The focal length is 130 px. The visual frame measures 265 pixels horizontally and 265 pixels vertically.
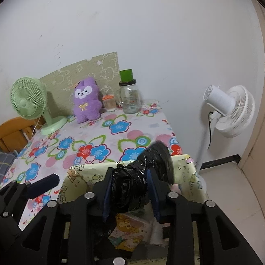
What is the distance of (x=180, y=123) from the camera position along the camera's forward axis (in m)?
0.741

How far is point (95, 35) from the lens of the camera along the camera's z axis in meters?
0.457

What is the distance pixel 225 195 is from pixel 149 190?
116.4cm

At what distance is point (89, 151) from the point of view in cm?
37.5

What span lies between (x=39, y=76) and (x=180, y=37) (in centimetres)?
79.7

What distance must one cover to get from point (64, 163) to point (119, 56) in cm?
52.4

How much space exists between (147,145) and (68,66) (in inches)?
22.48

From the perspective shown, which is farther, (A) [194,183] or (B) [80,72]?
(B) [80,72]

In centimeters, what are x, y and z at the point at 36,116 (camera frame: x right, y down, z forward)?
(-45.1, -8.5, 46.5)

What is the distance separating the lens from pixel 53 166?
0.338m

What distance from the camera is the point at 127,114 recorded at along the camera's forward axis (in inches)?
21.55

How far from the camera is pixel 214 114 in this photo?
53.2 centimetres

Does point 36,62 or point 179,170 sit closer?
point 179,170

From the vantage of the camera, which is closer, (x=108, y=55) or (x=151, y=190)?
(x=151, y=190)

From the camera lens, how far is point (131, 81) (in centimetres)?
46.9

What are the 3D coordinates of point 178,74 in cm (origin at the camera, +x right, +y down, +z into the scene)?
(24.0, -30.7, 57.8)

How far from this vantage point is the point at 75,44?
469mm
